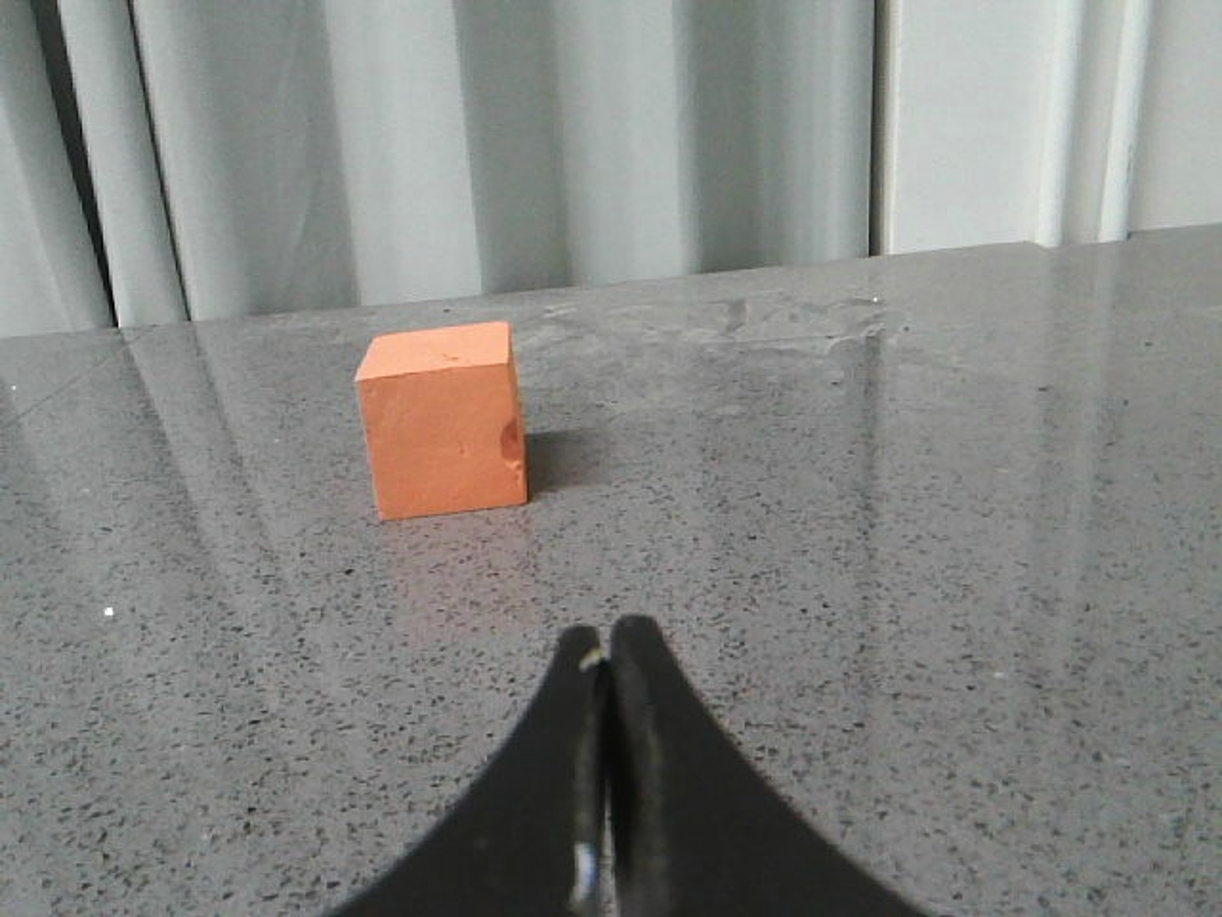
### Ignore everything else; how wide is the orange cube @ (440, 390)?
approx. 6.1 cm

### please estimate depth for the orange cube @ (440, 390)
approx. 36.3 cm

